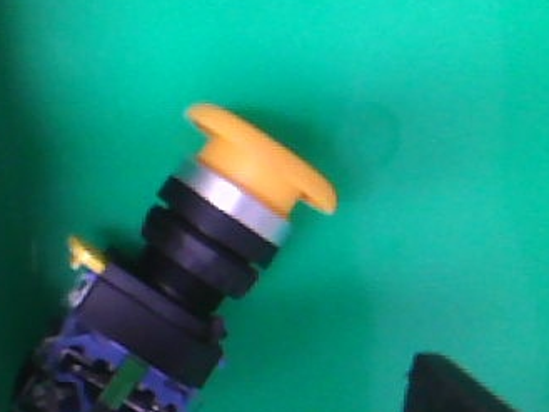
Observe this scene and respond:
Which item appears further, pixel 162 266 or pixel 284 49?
pixel 284 49

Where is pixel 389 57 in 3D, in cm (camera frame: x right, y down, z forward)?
(2.8, -3.6, 20.3)

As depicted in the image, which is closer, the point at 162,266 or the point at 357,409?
the point at 162,266

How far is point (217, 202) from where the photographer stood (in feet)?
0.51

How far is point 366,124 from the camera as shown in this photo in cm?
20.2

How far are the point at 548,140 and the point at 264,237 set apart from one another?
0.292 ft

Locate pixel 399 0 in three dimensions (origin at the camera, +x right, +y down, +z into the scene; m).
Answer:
(0.030, -0.050, 0.203)

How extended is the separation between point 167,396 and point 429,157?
9.0 cm

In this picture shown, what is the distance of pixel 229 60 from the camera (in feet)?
0.64

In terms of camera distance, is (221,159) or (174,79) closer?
(221,159)

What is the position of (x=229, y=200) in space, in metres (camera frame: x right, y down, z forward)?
(-0.009, -0.001, 0.156)

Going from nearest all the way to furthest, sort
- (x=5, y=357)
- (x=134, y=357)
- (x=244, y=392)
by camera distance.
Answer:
(x=134, y=357)
(x=5, y=357)
(x=244, y=392)

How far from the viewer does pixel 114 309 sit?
0.506 feet

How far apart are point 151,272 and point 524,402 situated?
0.11 meters

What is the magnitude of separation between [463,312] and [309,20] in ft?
0.27

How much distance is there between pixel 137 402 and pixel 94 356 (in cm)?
1.2

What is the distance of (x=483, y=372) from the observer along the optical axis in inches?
8.21

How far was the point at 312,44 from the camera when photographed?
199 mm

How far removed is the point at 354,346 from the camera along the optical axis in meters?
0.20

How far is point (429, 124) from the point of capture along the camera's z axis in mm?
205

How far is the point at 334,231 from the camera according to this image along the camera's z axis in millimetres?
201

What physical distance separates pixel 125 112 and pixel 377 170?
6.3cm

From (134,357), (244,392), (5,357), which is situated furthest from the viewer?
(244,392)
